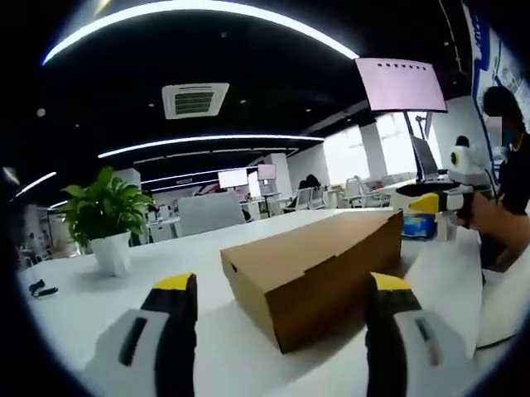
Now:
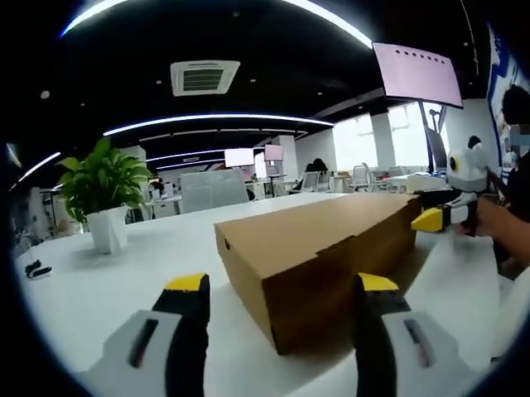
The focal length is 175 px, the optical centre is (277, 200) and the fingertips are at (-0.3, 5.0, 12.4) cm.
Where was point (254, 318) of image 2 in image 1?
[258, 326]
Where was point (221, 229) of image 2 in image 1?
[227, 254]
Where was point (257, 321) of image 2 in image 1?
[261, 327]
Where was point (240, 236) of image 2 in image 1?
[244, 259]
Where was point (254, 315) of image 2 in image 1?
[258, 323]
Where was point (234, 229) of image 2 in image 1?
[239, 253]
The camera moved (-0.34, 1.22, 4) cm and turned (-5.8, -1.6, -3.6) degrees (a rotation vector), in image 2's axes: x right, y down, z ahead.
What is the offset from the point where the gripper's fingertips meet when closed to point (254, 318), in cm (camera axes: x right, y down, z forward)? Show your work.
In image 1: (258, 326)
Lens distortion: too large to triangulate
Depth ≈ 14.1 cm
Right of the camera ≈ -2.3 cm
Down from the camera ≈ 11.5 cm
From the fingertips = (right, down, depth) - fingertips = (-2.3, 11.5, 14.1) - (-0.3, 5.0, 12.4) = (-2.0, 6.5, 1.7) cm
Would the fingertips close on that exact spot? no
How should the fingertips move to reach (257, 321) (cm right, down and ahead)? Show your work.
In image 1: (261, 327)
Lens distortion: too large to triangulate
Depth ≈ 13.0 cm
Right of the camera ≈ -1.8 cm
Down from the camera ≈ 10.9 cm
From the fingertips = (right, down, depth) - fingertips = (-1.8, 10.9, 13.0) - (-0.3, 5.0, 12.4) = (-1.5, 5.9, 0.6) cm
Would the fingertips close on that exact spot? no
